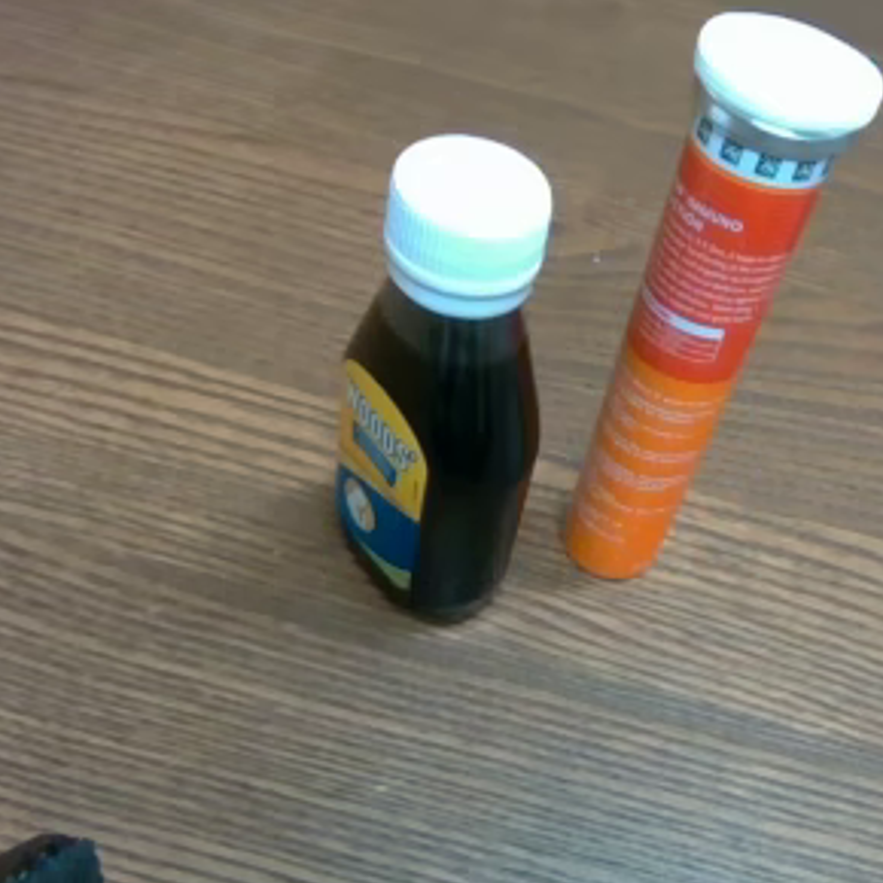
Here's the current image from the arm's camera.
real distance the dark bottle at pixel (439, 403) to the white cap at pixel (467, 217):
0.040 metres.
the dark bottle est. width:
0.040 metres.
grip width for the white cap at pixel (467, 217):
0.029 metres.
the white cap at pixel (467, 217)-the dark bottle closer to camera:
The white cap.
